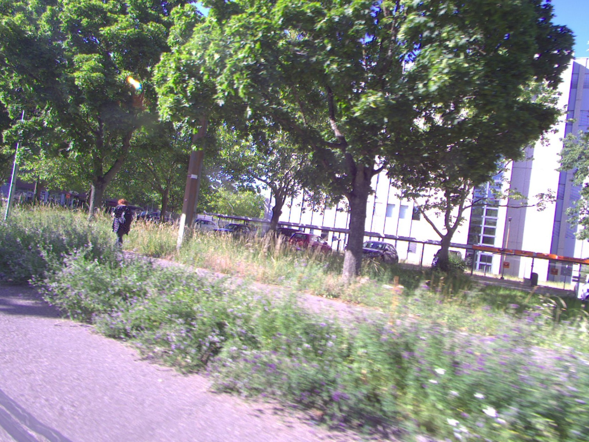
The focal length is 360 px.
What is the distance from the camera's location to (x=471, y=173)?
23.0ft

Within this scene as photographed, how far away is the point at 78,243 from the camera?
20.9 ft

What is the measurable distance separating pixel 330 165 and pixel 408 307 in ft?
13.5

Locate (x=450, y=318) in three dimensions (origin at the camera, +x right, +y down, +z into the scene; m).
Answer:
(3.02, 1.81, 6.89)

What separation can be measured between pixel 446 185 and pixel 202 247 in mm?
7499

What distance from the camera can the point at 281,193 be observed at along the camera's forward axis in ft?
84.0

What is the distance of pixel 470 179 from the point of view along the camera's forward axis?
864 centimetres

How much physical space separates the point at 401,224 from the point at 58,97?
43.7 m

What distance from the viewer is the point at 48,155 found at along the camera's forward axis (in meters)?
15.2

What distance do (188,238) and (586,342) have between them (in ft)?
35.0

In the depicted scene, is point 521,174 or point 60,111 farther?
point 521,174

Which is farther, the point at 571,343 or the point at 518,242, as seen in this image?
the point at 518,242

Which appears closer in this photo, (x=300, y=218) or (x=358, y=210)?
(x=358, y=210)

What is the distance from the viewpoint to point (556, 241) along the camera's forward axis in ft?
142

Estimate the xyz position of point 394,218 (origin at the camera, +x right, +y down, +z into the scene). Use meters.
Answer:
(13.98, -0.30, 50.23)

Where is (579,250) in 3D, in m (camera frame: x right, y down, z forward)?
(34.05, 3.42, 42.34)

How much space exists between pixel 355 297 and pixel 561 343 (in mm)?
3685

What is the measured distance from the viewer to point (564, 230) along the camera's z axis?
43024 mm

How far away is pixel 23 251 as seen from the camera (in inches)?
240

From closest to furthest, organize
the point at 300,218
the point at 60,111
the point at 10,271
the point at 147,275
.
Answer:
the point at 147,275
the point at 10,271
the point at 60,111
the point at 300,218

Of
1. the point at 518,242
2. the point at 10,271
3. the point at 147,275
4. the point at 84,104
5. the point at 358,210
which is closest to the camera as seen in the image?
the point at 147,275

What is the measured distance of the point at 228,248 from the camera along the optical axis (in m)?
11.9

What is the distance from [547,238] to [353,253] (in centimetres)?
4360
